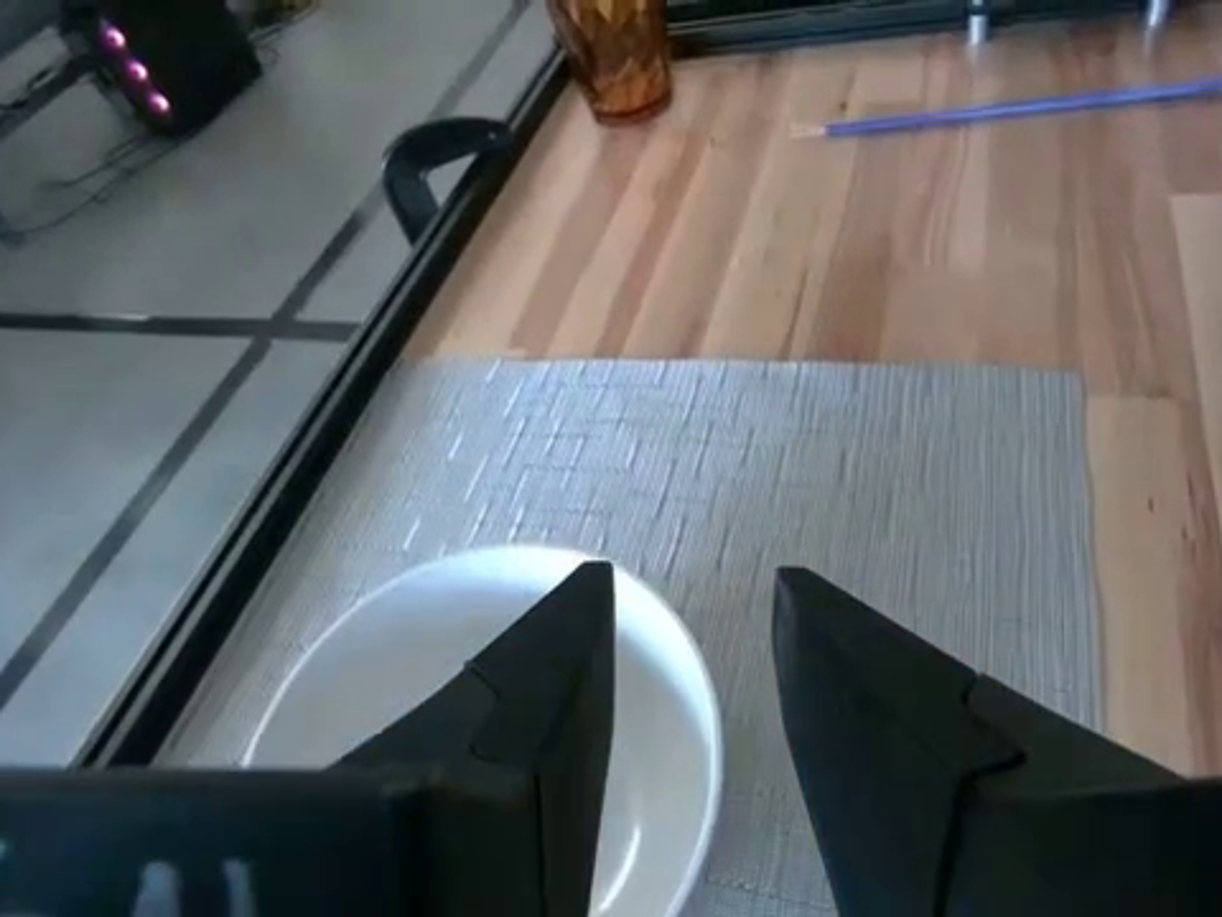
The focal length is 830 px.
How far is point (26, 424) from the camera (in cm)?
225.3
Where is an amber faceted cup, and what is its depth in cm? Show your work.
Position in the image: (630, 75)
Edges: (571, 62), (670, 62)
Apparent size = 670 - 571 = 99 px
True size ≈ 7.4 cm
Distance = focal length * true size / apparent size = 830 * 7.4 / 99 = 62.0 cm
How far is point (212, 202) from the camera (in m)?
2.863
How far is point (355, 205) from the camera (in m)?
2.604
